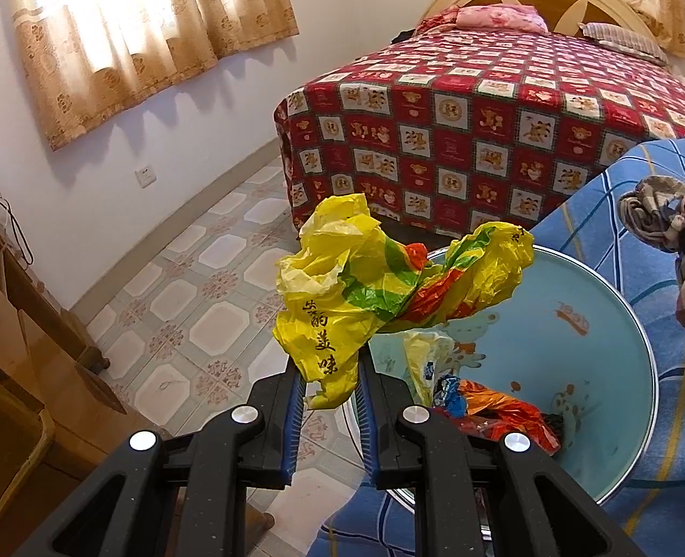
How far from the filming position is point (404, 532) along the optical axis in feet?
0.949

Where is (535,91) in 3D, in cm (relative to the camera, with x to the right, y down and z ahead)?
(42.0, -39.4, 54.7)

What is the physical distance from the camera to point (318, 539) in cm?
35.8

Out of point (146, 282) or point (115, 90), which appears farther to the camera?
point (146, 282)

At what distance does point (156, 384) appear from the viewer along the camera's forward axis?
36.72 inches

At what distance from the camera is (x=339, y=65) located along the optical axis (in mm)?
2202

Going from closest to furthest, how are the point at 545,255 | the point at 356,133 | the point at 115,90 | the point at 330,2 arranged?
the point at 545,255 < the point at 356,133 < the point at 115,90 < the point at 330,2

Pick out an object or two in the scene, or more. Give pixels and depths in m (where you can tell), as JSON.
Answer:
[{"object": "crumpled yellow plastic bag", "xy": [383, 287], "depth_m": 0.111}, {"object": "pale blue round basin", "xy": [621, 347]}]

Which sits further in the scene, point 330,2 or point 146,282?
point 330,2

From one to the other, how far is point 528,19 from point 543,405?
219.1 centimetres

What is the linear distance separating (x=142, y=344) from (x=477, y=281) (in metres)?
1.250

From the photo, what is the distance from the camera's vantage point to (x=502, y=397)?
0.281m

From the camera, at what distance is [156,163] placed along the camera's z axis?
52.07 inches

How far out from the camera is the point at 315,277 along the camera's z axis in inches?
4.19

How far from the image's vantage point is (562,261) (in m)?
0.230

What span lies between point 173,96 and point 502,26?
1.887 m

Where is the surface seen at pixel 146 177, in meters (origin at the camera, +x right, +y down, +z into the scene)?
(-0.903, -0.463, 1.304)

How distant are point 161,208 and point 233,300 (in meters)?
0.702
